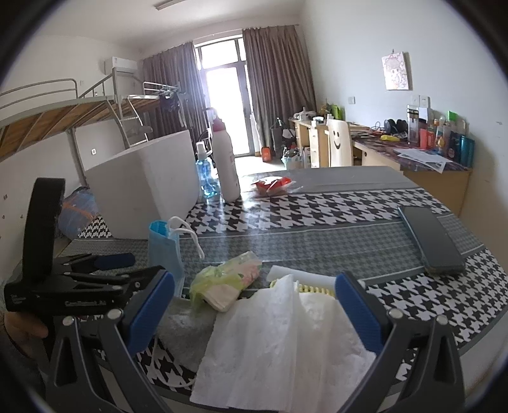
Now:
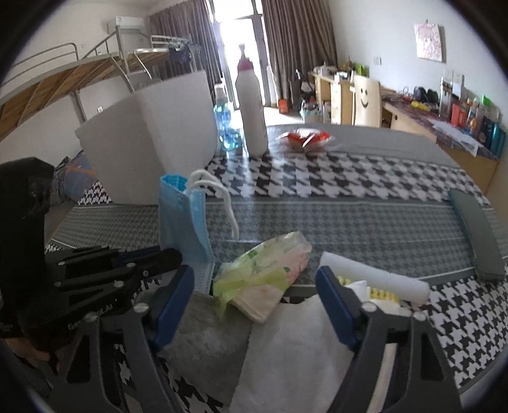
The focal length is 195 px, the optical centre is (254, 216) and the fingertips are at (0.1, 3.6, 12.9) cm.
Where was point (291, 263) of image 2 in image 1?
[244, 271]
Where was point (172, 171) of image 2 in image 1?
[164, 214]
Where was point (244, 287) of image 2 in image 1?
[210, 284]
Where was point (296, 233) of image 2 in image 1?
[250, 252]
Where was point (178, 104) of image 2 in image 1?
[168, 160]
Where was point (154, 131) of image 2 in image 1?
[151, 181]
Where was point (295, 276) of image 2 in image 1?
[248, 281]
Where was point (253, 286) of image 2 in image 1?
[216, 284]
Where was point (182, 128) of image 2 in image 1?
[171, 180]
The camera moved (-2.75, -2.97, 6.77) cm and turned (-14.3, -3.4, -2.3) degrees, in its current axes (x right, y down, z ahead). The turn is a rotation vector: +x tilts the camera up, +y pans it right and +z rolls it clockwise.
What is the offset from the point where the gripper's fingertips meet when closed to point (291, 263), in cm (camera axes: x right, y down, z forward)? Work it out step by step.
Match in image 1: (244, 271)
Lens distortion: small
Corrected for the turn = (244, 271) rotated by (14.3, 3.4, 2.3) degrees = (255, 221)
Disparity in y = 221 - 263 = -42 px
Pixels from centre = 221 - 216 = 5 px
Depth = (focal length * move down - pixels from centre * move ahead) / disparity = (195 * (-2.97) - 5 * 6.77) / (-42) = (-579.15 - 33.85) / (-42) = -613 / (-42) = 14.6 cm
Right of the camera: about 2.9 cm
Down from the camera: about 3.6 cm
From the fingertips = (right, down, depth) - fingertips = (2.9, 3.6, 14.6) - (0.1, 3.6, 12.9) = (2.8, 0.0, 1.7) cm
If I closed now, would that point be between the fingertips? no
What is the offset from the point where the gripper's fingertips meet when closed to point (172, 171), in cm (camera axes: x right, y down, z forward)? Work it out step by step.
Match in image 1: (164, 214)
Lens distortion: too large to triangulate
Depth by eye: about 21.9 cm
Right of the camera: about -10.0 cm
Down from the camera: about -5.5 cm
From the fingertips = (right, down, depth) - fingertips = (-10.0, -5.5, 21.9) - (0.1, 3.6, 12.9) = (-10.1, -9.1, 9.0) cm
If I closed now, would that point be between the fingertips? no
